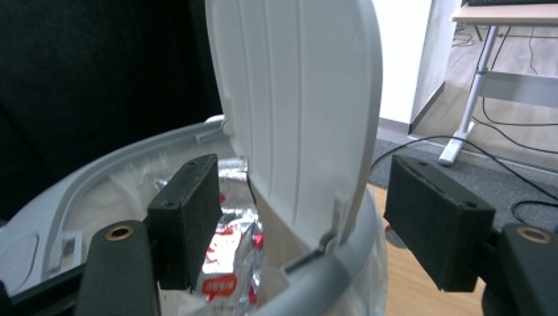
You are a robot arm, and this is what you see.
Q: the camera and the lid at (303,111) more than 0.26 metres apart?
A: No.
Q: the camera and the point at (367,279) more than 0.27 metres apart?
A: No.
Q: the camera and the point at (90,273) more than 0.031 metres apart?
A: Yes.
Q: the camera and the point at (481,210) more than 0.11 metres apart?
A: No.
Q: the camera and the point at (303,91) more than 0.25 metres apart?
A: No.
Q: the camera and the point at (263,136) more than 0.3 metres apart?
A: No.
